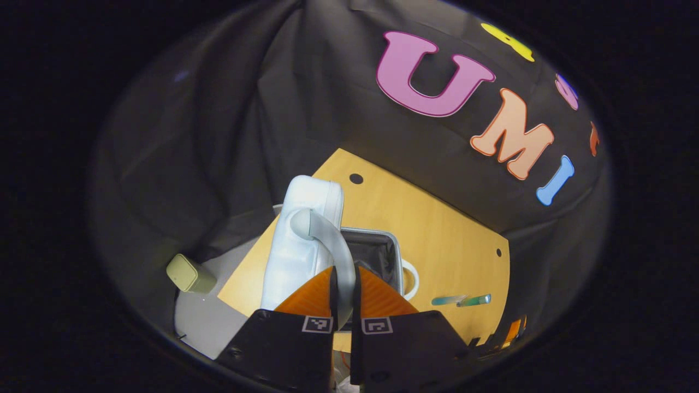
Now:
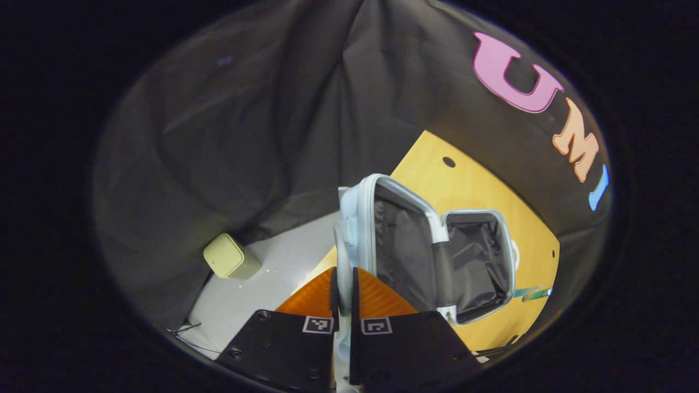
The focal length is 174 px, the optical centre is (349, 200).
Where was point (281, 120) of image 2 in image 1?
[207, 155]
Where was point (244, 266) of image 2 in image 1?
[201, 281]
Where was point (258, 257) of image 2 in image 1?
[213, 273]
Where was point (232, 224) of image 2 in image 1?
[184, 245]
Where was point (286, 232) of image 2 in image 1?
[232, 249]
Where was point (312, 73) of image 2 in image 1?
[229, 108]
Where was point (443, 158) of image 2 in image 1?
[351, 175]
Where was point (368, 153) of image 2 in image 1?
[292, 173]
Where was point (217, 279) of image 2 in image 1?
[183, 293]
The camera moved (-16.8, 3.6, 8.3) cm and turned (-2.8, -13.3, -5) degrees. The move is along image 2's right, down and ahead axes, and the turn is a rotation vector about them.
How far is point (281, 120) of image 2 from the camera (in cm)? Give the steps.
Same point in image 1: (207, 155)
Lens distortion: too large to triangulate
Depth by eye ≈ 48.2 cm
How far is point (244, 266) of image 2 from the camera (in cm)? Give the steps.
Same point in image 1: (201, 281)
Lens distortion: too large to triangulate
Depth by eye ≈ 66.7 cm
